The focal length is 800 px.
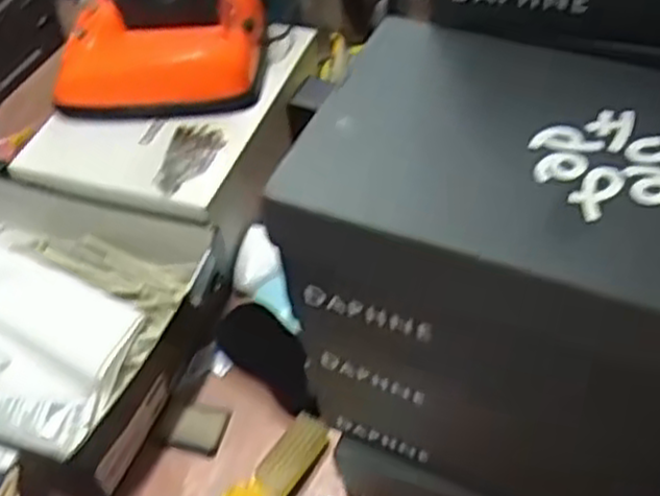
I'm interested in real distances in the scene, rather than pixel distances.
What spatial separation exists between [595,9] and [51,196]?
23.46 inches

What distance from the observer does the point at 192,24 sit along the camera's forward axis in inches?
31.25

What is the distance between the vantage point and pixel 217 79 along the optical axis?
0.833 metres

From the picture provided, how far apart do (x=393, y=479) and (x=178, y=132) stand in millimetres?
417

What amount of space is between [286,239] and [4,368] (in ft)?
1.503

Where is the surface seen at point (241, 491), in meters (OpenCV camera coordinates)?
(-0.070, 0.193, 0.641)

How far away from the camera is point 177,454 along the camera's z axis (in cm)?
71.0

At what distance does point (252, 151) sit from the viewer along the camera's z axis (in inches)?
31.62

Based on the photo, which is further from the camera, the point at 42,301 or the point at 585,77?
the point at 42,301

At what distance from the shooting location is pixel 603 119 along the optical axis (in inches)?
15.65

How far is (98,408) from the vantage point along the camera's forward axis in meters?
0.733

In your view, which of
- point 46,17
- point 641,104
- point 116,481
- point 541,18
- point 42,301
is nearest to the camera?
point 641,104

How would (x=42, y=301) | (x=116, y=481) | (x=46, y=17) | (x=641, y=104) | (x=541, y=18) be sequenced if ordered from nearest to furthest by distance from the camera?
(x=641, y=104), (x=541, y=18), (x=116, y=481), (x=42, y=301), (x=46, y=17)

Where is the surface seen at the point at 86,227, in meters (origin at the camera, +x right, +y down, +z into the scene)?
(-0.254, -0.022, 0.838)

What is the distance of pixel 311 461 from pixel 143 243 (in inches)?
11.28

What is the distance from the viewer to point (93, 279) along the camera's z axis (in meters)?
0.805

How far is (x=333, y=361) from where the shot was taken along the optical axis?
51.9 cm

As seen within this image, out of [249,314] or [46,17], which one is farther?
[46,17]

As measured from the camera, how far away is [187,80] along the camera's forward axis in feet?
2.758

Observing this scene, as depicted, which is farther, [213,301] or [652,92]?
[213,301]

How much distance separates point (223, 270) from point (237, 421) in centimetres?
14.5

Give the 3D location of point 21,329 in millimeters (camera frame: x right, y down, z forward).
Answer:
(-288, 76, 755)

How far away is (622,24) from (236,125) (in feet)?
1.479
